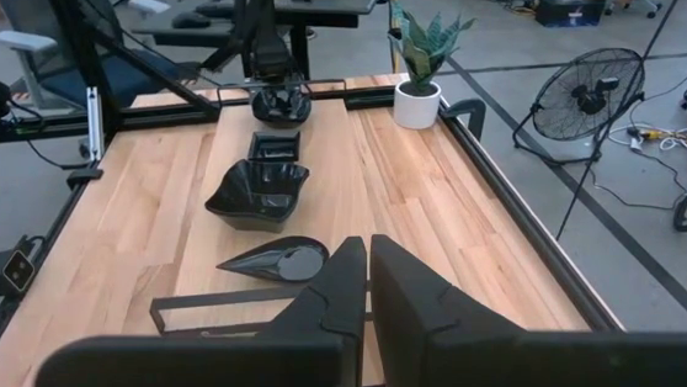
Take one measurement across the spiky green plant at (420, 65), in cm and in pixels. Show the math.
Actual span ≈ 14.8 cm
Edges: (414, 95), (431, 22)
Span in the image = √((431 - 414)² + (95 - 22)²) = 75 px
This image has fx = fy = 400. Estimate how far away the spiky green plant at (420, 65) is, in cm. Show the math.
Depth = focal length × actual span / span in the image = 400 × 14.8 / 75 = 78.9 cm
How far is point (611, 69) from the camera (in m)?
1.930
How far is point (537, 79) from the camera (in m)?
2.995
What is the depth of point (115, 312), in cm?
51.5
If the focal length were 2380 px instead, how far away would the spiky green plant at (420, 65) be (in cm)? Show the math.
Depth = focal length × actual span / span in the image = 2380 × 14.8 / 75 = 469.7 cm
